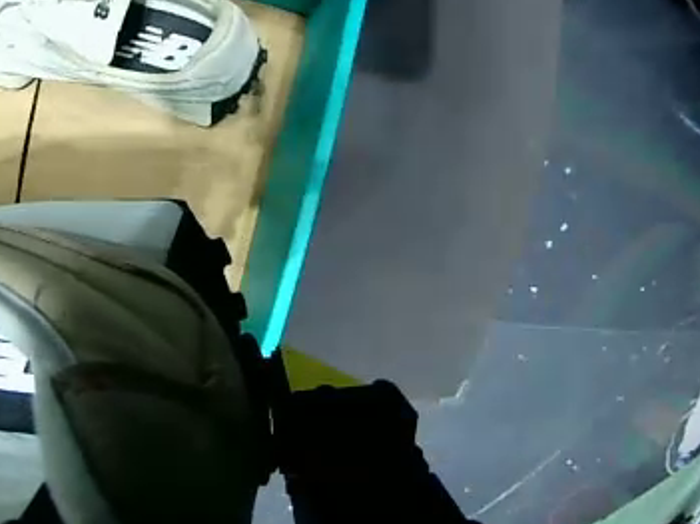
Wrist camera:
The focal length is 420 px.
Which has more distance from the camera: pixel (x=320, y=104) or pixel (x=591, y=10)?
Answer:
pixel (x=591, y=10)
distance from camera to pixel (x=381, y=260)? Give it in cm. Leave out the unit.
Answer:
40.1
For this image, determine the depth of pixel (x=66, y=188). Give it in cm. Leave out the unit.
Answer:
28.8
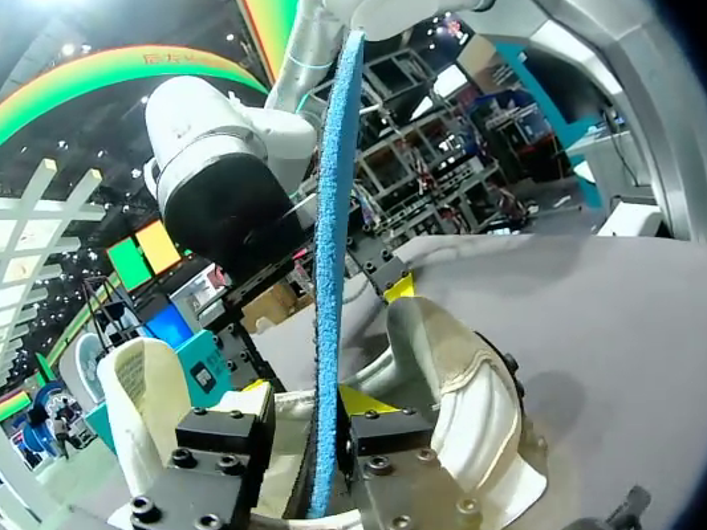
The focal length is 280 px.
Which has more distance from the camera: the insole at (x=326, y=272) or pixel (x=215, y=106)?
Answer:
pixel (x=215, y=106)
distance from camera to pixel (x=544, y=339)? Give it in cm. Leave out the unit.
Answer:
18.2
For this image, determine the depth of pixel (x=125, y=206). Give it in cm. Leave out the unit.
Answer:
532.9
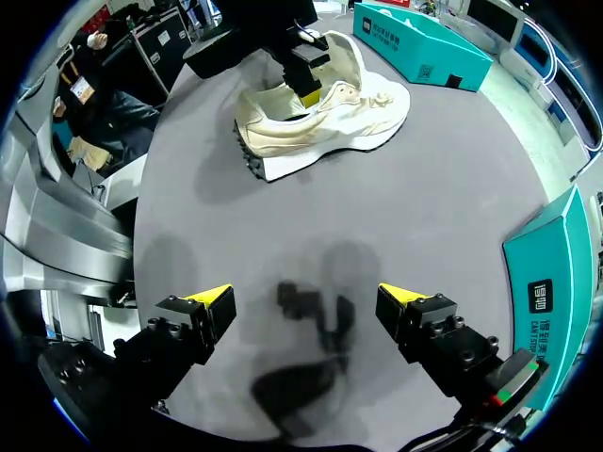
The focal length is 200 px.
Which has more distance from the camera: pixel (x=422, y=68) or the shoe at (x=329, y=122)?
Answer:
pixel (x=422, y=68)
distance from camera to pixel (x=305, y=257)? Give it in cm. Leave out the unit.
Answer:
23.3
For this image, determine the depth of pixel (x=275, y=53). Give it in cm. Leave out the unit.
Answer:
13.8
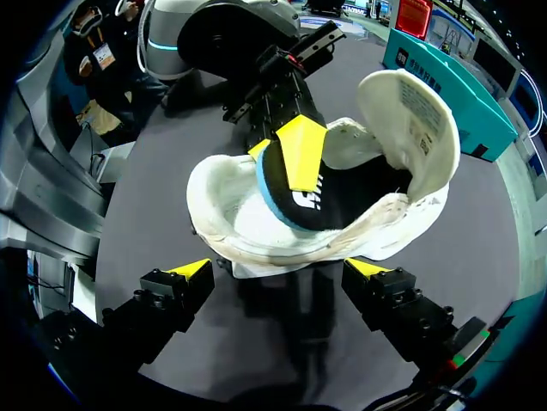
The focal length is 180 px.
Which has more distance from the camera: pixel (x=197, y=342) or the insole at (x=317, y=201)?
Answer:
pixel (x=197, y=342)
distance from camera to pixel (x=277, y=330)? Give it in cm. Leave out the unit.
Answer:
15.4
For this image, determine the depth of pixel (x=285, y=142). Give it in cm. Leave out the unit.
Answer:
9.6
